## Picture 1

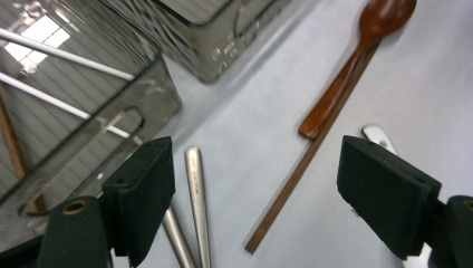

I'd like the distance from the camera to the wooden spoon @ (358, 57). Approximately 21.8 centimetres.
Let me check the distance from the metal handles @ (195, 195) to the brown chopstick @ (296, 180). My estimate is 8.0 centimetres.
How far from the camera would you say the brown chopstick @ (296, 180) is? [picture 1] Looks like 19.3 centimetres.
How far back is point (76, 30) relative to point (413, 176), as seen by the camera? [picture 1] About 16.1 centimetres.
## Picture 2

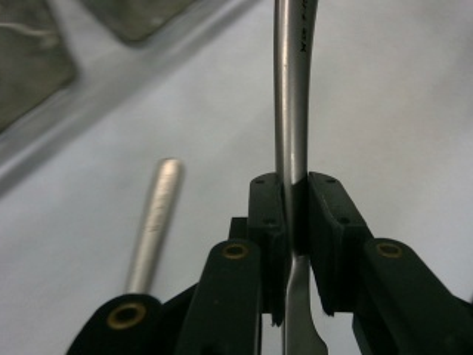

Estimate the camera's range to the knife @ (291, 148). 8.7 centimetres.
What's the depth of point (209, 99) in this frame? Depth: 18.2 centimetres.
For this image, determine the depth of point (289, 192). The depth is 8.6 centimetres.
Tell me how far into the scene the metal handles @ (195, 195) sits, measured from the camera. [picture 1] 18.7 centimetres, roughly.
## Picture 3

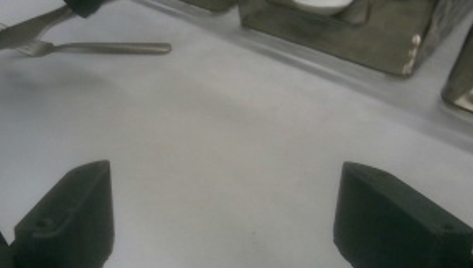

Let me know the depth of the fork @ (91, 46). Close to 33.9 centimetres.
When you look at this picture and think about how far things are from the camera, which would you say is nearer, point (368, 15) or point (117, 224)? point (117, 224)
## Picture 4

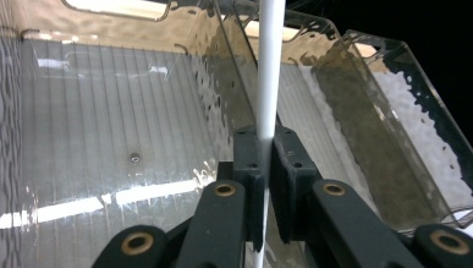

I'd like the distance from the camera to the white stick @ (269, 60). Roughly 8.2 centimetres from the viewpoint.
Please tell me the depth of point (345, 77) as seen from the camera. I'd say 34.0 centimetres.
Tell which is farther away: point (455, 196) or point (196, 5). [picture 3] The farther one is point (196, 5).
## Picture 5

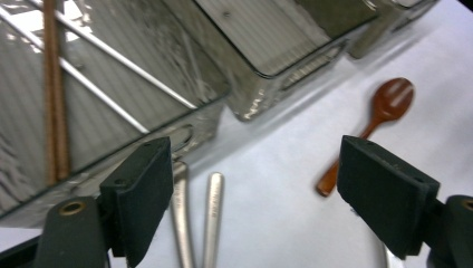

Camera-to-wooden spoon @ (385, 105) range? It's 26.6 centimetres away.
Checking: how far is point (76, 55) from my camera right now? Maybe 23.6 centimetres.
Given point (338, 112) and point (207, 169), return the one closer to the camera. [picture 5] Pretty sure it's point (207, 169).
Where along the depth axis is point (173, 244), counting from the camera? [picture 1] Estimated at 17.4 centimetres.
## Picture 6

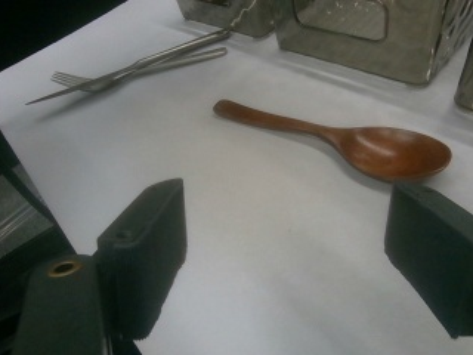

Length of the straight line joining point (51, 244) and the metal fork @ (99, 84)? Somewhere around 18.6 centimetres.
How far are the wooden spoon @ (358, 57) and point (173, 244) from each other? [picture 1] Best guess: 22.0 centimetres.
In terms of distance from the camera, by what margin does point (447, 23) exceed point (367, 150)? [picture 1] About 15.7 centimetres.
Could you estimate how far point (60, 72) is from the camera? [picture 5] 22.1 centimetres, roughly.
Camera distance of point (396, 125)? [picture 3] 23.5 centimetres from the camera.
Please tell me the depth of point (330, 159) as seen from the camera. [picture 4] It's roughly 33.1 centimetres from the lens.
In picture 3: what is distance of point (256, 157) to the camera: Looks like 22.8 centimetres.
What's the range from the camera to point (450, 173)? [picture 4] The depth is 38.7 centimetres.
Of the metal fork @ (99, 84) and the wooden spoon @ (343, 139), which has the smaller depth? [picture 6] It's the wooden spoon.
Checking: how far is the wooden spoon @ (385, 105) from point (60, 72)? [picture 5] That's roughly 33.1 centimetres.
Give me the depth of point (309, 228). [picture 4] About 7.6 centimetres.
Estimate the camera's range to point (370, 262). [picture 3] Somewhere near 8.9 centimetres.
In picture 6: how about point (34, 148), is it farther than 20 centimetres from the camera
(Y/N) Y
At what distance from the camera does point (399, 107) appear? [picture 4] The depth is 43.9 centimetres.
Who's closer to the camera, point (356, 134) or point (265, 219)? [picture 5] Point (265, 219) is closer.
